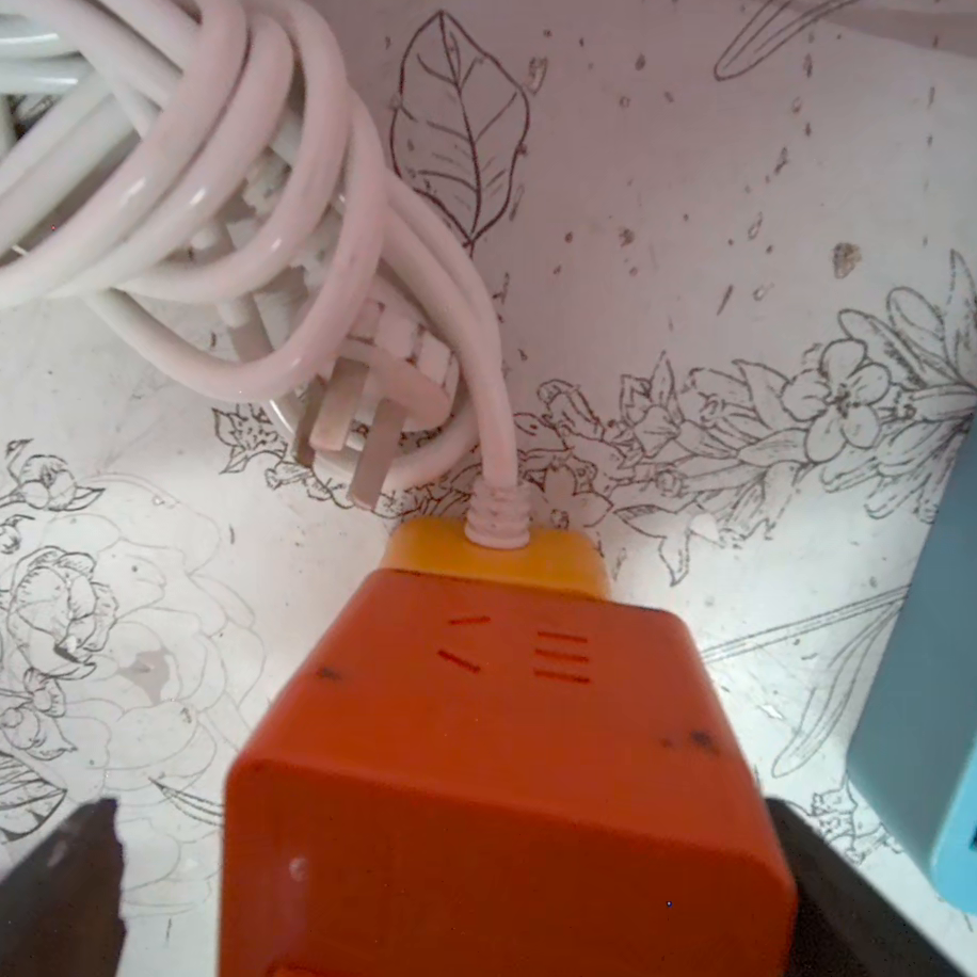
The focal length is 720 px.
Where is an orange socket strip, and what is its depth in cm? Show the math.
Pixel: (511, 899)
Edge pixels: (226, 805), (763, 805)
Size in pixels = 763 − 226 = 537 px
True size ≈ 5.7 cm
Depth = focal length × true size ÷ size in pixels = 720 × 5.7 ÷ 537 = 7.6 cm
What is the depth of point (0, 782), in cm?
19.0
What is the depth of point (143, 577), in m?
0.175
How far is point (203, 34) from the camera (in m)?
0.115
